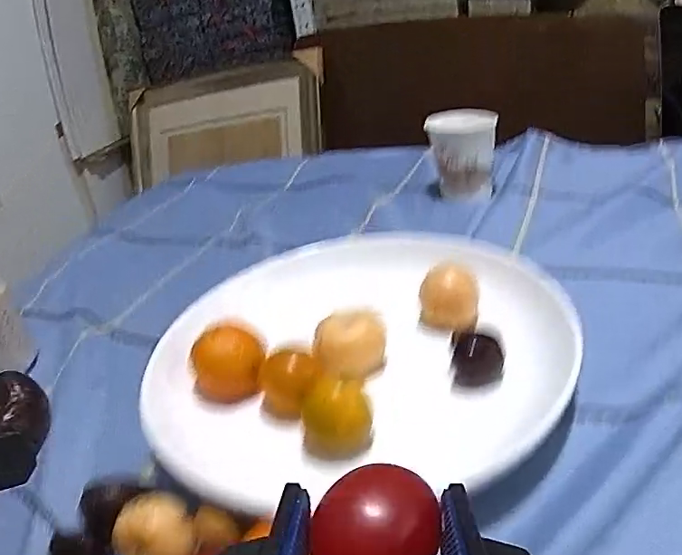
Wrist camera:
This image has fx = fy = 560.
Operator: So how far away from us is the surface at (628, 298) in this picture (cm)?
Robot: approx. 36.4 cm
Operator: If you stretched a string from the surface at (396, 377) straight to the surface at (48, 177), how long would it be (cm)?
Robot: approx. 148.4 cm
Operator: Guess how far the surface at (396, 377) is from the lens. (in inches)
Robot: approx. 12.8 in
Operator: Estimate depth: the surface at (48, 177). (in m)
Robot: approx. 1.456 m
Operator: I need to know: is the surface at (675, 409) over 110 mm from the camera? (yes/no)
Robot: yes
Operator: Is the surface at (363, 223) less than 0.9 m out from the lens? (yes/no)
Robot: yes
